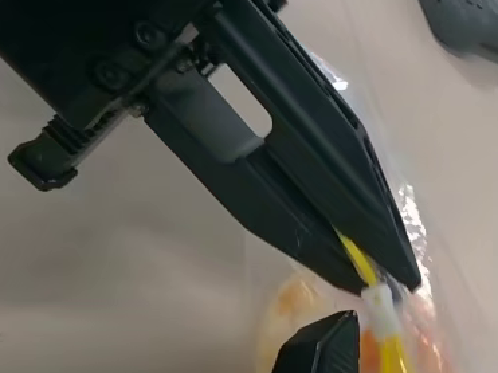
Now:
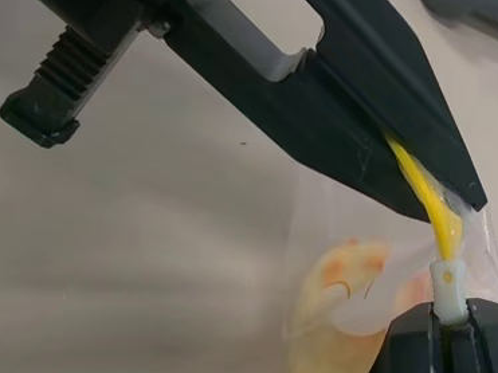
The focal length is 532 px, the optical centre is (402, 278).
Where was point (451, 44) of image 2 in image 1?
[460, 72]
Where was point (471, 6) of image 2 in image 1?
[479, 37]
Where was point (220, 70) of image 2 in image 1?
moved
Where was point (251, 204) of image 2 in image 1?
hidden
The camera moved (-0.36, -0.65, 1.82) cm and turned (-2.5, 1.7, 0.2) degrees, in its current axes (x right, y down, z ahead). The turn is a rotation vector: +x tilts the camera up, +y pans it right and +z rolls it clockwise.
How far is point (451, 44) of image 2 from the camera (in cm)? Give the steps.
In image 1: (460, 72)
Lens distortion: small
With the camera's turn undone = (460, 72) rotated by (2.5, -1.7, -0.2) degrees = (444, 45)
Shift in x = 444 − 451 = -7 px, too small to triangulate
Depth ≈ 36.6 cm
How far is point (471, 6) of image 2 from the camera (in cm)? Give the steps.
In image 1: (479, 37)
Lens distortion: small
With the camera's turn undone = (479, 37) rotated by (2.5, -1.7, -0.2) degrees = (464, 9)
Shift in x = 464 − 471 = -7 px, too small to triangulate
Depth ≈ 35.1 cm
